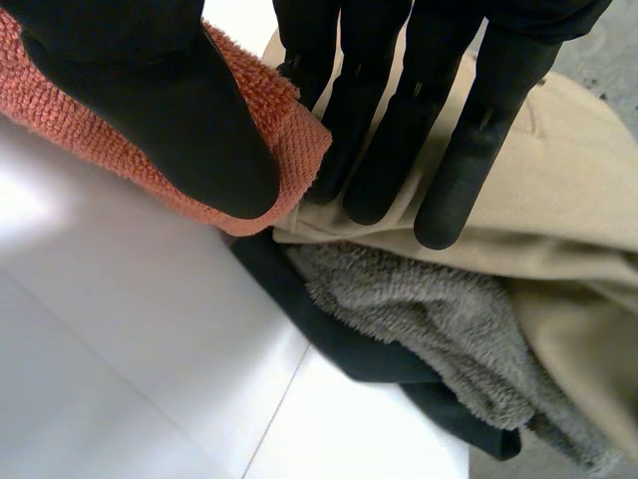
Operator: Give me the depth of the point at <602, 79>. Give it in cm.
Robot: 49.1 cm.
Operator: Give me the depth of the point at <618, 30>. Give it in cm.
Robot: 46.5 cm.
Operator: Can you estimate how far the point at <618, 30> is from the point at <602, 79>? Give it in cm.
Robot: 5.4 cm.
